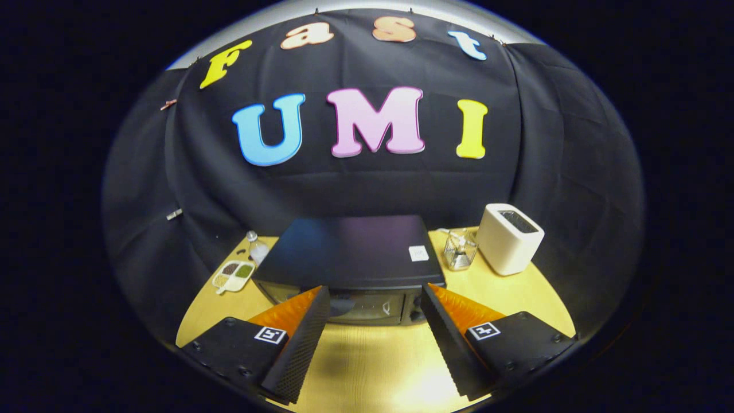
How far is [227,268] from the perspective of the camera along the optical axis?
0.471m

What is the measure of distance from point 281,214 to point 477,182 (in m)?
0.886

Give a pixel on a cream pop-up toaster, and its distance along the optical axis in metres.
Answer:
(509, 238), 0.382 metres

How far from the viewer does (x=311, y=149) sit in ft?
2.079

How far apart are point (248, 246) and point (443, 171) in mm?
864

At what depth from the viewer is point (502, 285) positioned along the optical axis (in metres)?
0.383

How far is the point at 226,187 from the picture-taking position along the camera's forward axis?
641 mm

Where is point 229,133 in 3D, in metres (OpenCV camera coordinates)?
(-0.600, -0.385, 0.537)

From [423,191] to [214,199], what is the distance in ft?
3.165

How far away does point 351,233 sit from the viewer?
35.7cm

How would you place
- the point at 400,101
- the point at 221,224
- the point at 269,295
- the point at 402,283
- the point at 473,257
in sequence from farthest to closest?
1. the point at 221,224
2. the point at 400,101
3. the point at 473,257
4. the point at 269,295
5. the point at 402,283

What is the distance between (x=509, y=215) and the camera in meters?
0.447

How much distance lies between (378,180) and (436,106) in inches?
16.37

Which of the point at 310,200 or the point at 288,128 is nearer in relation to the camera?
the point at 288,128

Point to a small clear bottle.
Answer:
(256, 248)

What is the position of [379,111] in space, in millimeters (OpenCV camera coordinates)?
(26, -425, 583)

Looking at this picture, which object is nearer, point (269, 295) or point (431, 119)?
point (269, 295)

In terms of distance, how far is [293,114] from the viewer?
55.5 cm

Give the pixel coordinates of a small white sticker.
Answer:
[419,253]

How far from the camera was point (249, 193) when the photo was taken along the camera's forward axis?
67.7cm
